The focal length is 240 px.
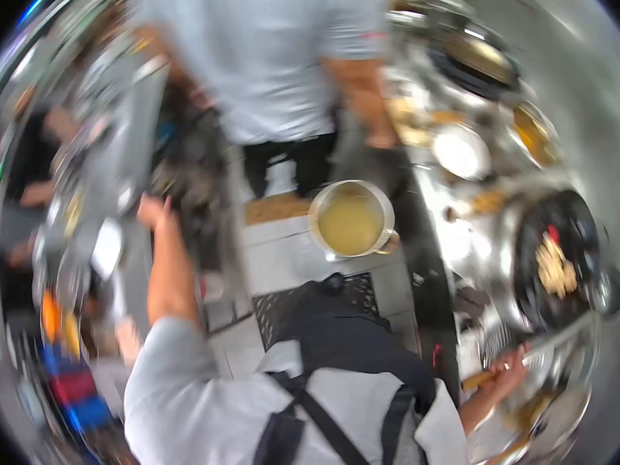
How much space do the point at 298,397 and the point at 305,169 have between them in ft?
4.017

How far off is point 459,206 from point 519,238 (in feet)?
0.736

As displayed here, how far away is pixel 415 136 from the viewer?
59.5 centimetres

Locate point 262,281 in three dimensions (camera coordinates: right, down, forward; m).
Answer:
(-0.290, 0.299, 1.415)

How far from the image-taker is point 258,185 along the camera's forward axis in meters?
1.361

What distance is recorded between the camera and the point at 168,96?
0.956 metres

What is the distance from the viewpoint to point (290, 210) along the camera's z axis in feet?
4.952

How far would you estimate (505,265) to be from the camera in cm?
51.3

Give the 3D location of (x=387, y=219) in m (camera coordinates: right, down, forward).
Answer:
(0.263, -0.045, 0.779)

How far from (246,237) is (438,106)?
4.004 feet

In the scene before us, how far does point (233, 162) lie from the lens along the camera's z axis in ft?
4.549

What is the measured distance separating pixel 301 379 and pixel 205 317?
2.828ft

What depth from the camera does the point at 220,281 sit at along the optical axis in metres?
1.188

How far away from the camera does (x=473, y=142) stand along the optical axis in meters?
0.532

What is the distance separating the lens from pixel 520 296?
46.8cm

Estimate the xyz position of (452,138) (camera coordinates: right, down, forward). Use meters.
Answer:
(0.390, -0.264, 0.539)

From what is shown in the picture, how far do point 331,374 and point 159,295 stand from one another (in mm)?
306

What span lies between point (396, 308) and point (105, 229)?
56.67 inches
